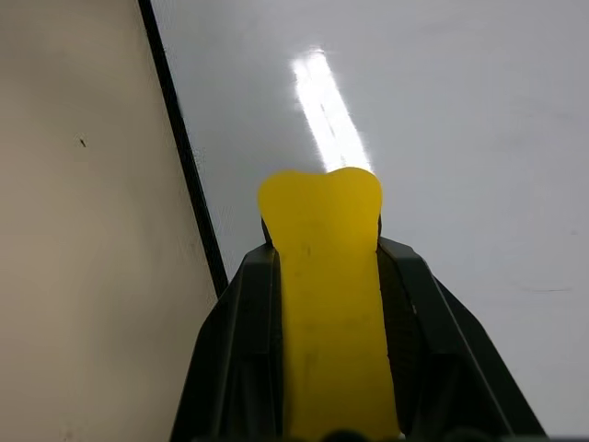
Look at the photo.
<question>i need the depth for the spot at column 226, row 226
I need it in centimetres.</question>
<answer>12.2 centimetres</answer>
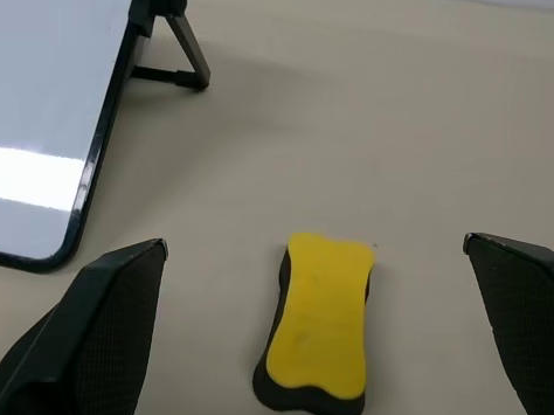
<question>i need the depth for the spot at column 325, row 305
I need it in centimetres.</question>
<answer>17.5 centimetres</answer>
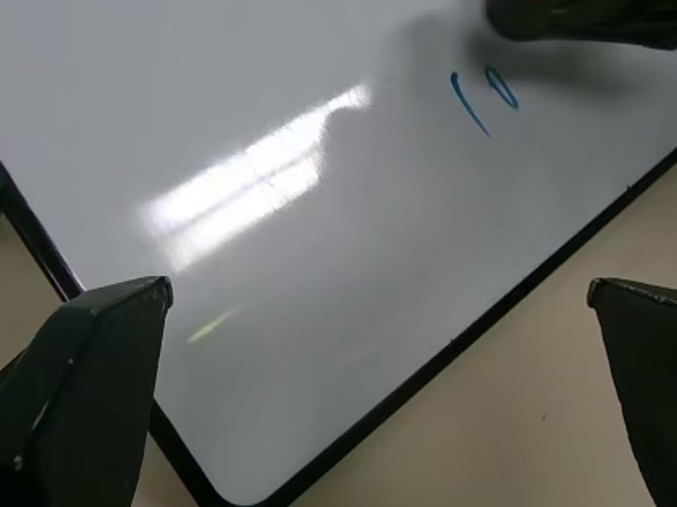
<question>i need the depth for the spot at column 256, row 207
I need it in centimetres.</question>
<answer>17.1 centimetres</answer>
